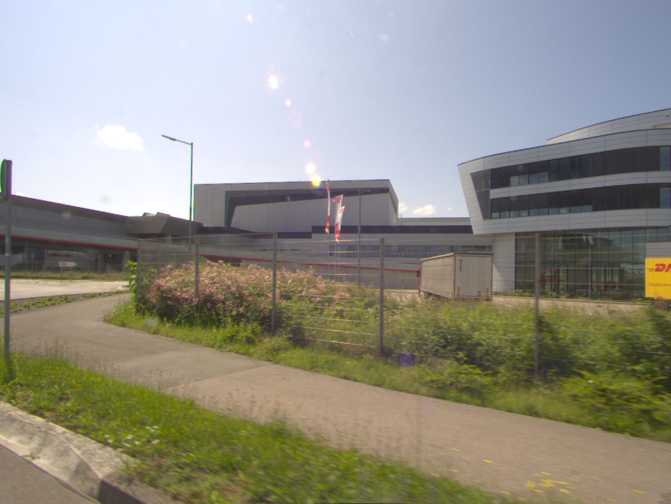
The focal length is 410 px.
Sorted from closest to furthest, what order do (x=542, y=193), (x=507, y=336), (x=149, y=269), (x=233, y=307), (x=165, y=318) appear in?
(x=507, y=336) → (x=233, y=307) → (x=165, y=318) → (x=149, y=269) → (x=542, y=193)

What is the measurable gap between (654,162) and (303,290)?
51.0 m

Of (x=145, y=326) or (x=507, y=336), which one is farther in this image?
(x=145, y=326)

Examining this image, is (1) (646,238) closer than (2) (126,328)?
No

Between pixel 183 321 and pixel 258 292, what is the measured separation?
7.03 ft

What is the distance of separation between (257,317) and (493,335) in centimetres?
469

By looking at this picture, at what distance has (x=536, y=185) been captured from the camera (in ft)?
171

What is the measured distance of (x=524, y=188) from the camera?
174 ft

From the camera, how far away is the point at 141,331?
9.44m

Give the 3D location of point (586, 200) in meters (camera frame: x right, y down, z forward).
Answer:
(30.28, -5.94, 48.19)

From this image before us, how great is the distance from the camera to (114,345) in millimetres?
7918

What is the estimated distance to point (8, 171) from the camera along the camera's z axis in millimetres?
6411

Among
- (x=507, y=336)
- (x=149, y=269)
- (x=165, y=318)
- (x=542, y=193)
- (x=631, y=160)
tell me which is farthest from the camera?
(x=542, y=193)

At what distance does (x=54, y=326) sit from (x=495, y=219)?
2144 inches

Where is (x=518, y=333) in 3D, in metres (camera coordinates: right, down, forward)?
(2.95, 1.27, 6.46)

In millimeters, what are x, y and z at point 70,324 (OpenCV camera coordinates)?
(-6323, 1659, 10199)

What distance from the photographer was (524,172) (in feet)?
175

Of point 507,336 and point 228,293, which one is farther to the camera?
point 228,293

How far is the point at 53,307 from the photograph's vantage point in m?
14.1

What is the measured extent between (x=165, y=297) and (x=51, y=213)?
82435 mm

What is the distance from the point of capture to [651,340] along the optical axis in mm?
5252

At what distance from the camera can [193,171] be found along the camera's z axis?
78.9 ft

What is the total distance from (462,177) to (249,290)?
188 feet
